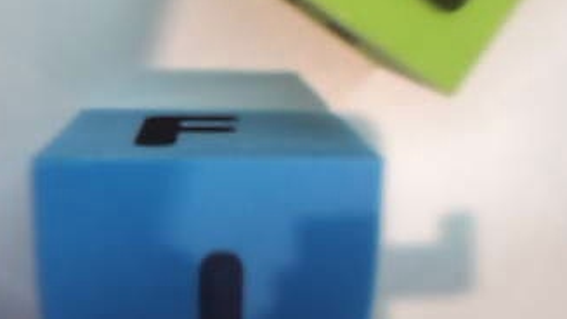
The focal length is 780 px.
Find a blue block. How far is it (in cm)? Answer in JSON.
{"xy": [208, 240], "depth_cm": 11.3}
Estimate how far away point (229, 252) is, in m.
0.114
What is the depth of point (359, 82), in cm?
16.2
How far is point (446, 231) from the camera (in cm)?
17.1
